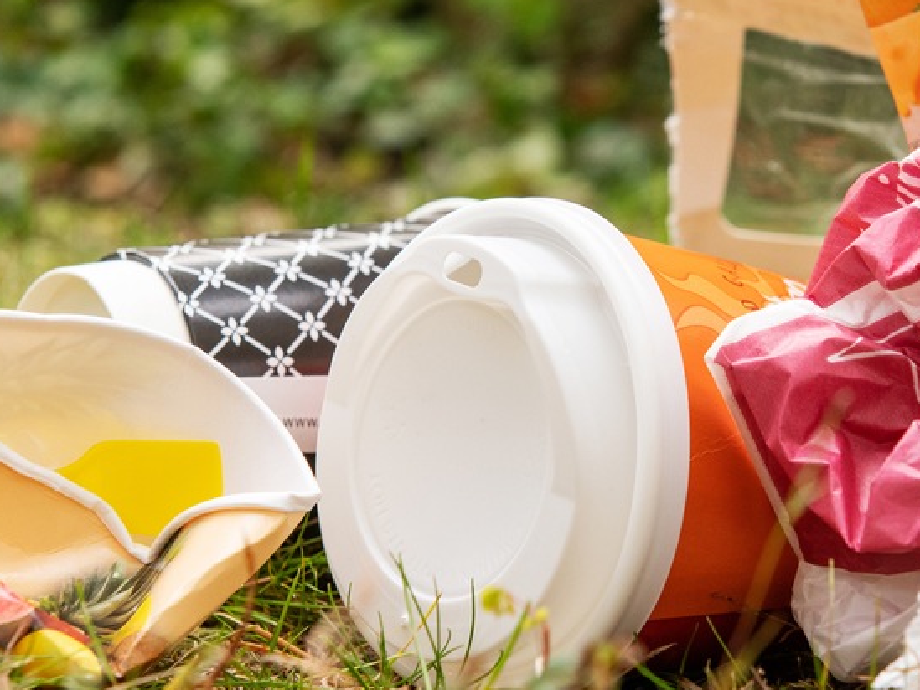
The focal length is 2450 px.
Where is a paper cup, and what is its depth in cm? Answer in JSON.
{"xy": [19, 466], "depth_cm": 44.8}
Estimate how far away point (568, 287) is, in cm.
45.4
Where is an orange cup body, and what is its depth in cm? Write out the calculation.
Position in the image: (718, 461)
Edge pixels: (704, 257), (724, 625)
Span in pixels = sqrt((724 - 704)^2 + (625 - 257)^2) = 369 px
True span: about 6.9 cm
Distance = focal length * true span / span in pixels = 2450 * 6.9 / 369 = 45.8 cm
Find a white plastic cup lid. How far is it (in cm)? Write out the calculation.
Position in the image: (503, 444)
Edge pixels: (468, 677), (540, 200)
Span in pixels = sqrt((540 - 468)^2 + (677 - 200)^2) = 482 px
True span: about 9.0 cm
Distance = focal length * true span / span in pixels = 2450 * 9.0 / 482 = 45.7 cm
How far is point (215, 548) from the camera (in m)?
0.440
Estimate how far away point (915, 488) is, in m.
0.430
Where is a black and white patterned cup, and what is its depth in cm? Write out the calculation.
Position in the image: (245, 302)
Edge pixels: (19, 305), (461, 201)
Span in pixels = sqrt((461 - 19)^2 + (305 - 201)^2) = 454 px
True span: about 9.5 cm
Distance = focal length * true span / span in pixels = 2450 * 9.5 / 454 = 51.3 cm
